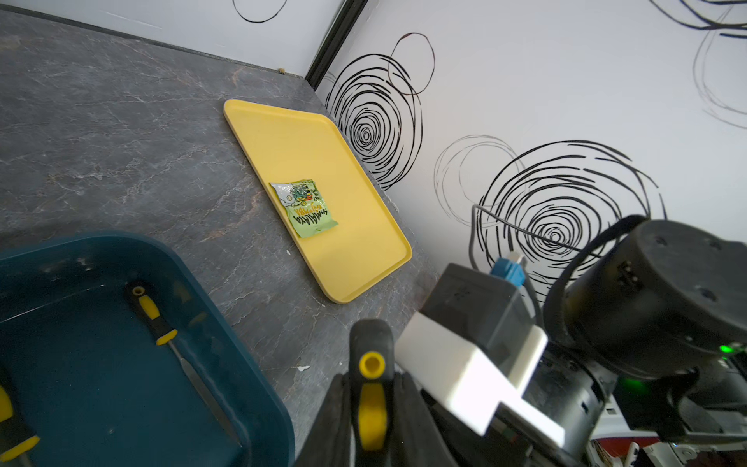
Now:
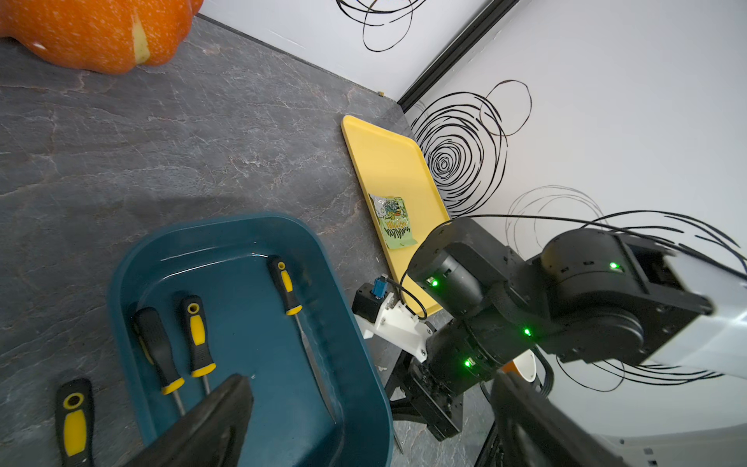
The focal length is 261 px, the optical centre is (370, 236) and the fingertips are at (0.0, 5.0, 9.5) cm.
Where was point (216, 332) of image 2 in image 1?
[41, 395]
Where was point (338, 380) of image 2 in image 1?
[237, 399]
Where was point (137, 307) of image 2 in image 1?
out of view
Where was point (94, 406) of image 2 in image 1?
out of view
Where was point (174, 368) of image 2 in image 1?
out of view
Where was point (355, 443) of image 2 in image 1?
[263, 463]
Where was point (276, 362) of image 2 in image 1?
[146, 404]
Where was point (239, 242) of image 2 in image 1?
[59, 278]
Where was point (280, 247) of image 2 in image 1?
[137, 268]
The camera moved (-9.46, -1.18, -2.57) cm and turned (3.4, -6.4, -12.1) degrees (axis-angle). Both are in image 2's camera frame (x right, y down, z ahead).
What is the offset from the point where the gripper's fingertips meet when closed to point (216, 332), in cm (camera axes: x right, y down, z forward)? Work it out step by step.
In image 1: (41, 395)
Lens distortion: small
With the camera's turn undone = (41, 395) rotated by (-3.4, 6.4, 12.1) degrees = (76, 331)
Disparity in x = 76 - 216 = -140 px
Pixels from centre = 76 - 370 = -294 px
Depth = (focal length · move right - pixels from centre · move ahead) / disparity = (261 · (-9.46) - (-294) · (-2.57)) / (-140) = (-2469.06 - 755.58) / (-140) = -3224.64 / (-140) = 23.0 cm
Right of the camera ≈ -13.5 cm
Down from the camera ≈ 8.0 cm
Offset = (right, down, depth) - fingertips = (-13.5, 8.0, 23.0) - (0.0, 5.0, 9.5) = (-13.5, 3.0, 13.5) cm
If I closed now, would that point be between the fingertips? no
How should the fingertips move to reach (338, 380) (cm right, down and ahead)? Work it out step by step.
In image 1: (237, 399)
Lens distortion: small
With the camera's turn undone = (237, 399) rotated by (-3.4, 6.4, 12.1) degrees = (236, 383)
Disparity in x = 236 - 338 = -102 px
Pixels from centre = 236 - 370 = -134 px
Depth = (focal length · move right - pixels from centre · move ahead) / disparity = (261 · (-9.46) - (-134) · (-2.57)) / (-102) = (-2469.06 - 344.38) / (-102) = -2813.44 / (-102) = 27.6 cm
Right of the camera ≈ -3.4 cm
Down from the camera ≈ 14.4 cm
Offset = (right, down, depth) - fingertips = (-3.4, 14.4, 27.6) - (0.0, 5.0, 9.5) = (-3.4, 9.4, 18.1) cm
If I closed now, would that point be between the fingertips? no
